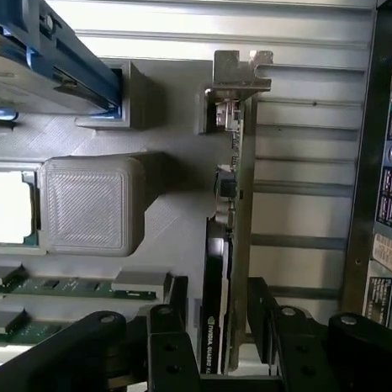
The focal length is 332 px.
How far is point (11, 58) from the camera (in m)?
0.099
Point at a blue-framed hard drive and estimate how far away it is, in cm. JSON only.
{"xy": [0, 47], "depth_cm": 9.5}
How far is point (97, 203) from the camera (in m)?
0.093
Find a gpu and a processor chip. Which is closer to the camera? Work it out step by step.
Gpu: pixel (228, 191), depth ~ 15.9 cm
Processor chip: pixel (2, 205), depth ~ 22.6 cm
Comparison: 15.9 < 22.6
Answer: gpu
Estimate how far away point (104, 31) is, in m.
0.229
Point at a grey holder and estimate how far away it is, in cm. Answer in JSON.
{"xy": [168, 148], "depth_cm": 23.3}
